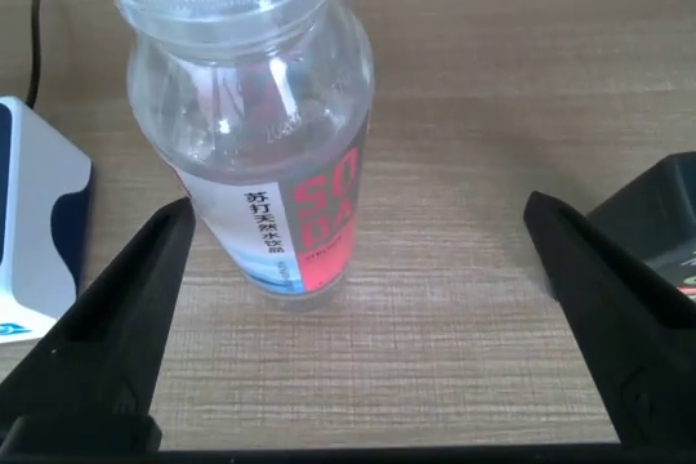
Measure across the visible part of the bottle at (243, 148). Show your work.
Real span ≈ 4.7 cm
Edges: (155, 148), (361, 148)
Apparent span = 361 - 155 = 206 px
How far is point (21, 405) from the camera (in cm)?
6.3
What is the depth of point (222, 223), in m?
0.113
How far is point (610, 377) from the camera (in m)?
0.083
